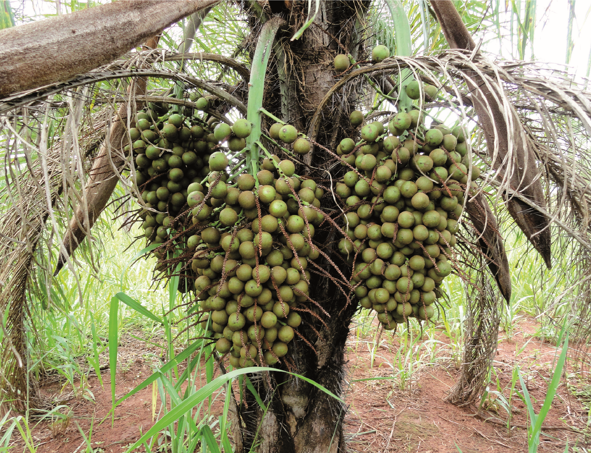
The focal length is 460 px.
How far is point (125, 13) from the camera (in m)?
0.715
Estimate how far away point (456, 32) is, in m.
1.014
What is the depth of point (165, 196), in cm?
113.7
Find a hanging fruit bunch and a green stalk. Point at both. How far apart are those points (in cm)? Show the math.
Hanging fruit bunch: at (403, 207), depth ≈ 100.1 cm
Green stalk: at (258, 89), depth ≈ 103.7 cm
Difference across the image ≈ 41.4 cm
Depth difference = 103.7 - 100.1 = 3.6 cm
Straight-line distance = √(difference across the image² + depth difference²) = √(41.4² + 3.6²) = 41.6 cm
